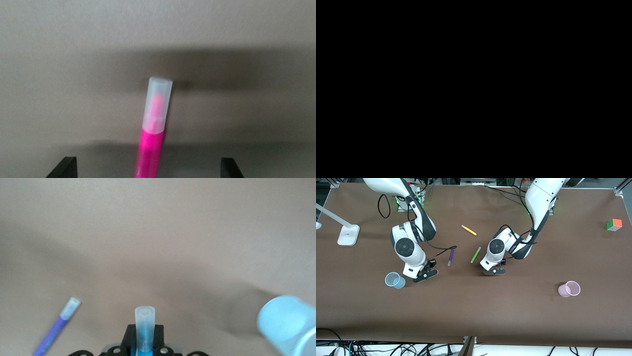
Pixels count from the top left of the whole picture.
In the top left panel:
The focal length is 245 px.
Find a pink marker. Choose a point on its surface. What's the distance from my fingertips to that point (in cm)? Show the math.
Where the fingertips would meet: at (149, 163), depth: about 16.4 cm
Pink marker: at (148, 168), depth: about 16.8 cm
Forward = object depth - fingertip depth = 16.8 - 16.4 = 0.4 cm
Right of the fingertips: about -0.1 cm
Down from the fingertips: about 0.5 cm
Distance = sqrt(forward^2 + right^2 + down^2) = sqrt(0.4^2 + (-0.1)^2 + 0.5^2) = 0.6 cm
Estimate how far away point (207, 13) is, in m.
0.156
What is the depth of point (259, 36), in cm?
15.7
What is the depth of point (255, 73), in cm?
16.2
